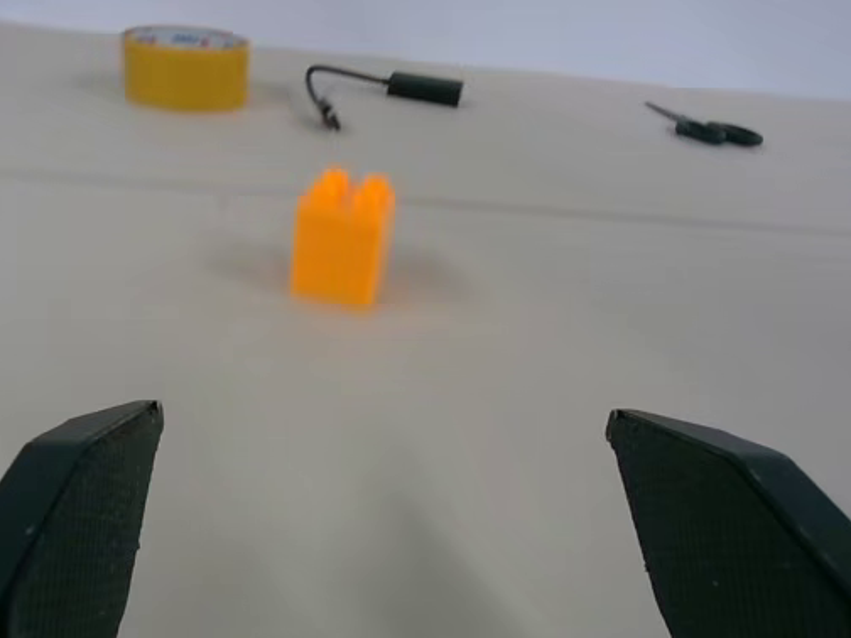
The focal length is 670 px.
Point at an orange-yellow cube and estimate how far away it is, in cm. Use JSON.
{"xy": [343, 237], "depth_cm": 23.2}
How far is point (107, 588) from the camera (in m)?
0.078
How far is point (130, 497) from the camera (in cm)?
9.0
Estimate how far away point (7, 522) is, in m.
0.063
